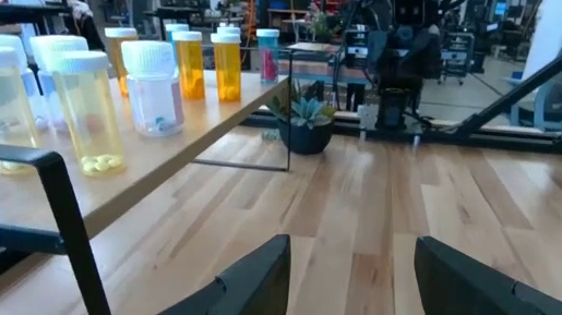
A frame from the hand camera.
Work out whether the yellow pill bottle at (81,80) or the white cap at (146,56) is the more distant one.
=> The white cap
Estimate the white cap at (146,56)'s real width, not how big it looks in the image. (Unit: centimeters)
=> 3.1 cm
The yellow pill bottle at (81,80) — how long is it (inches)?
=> 2.5 in
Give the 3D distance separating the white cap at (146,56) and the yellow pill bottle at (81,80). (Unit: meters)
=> 0.066 m
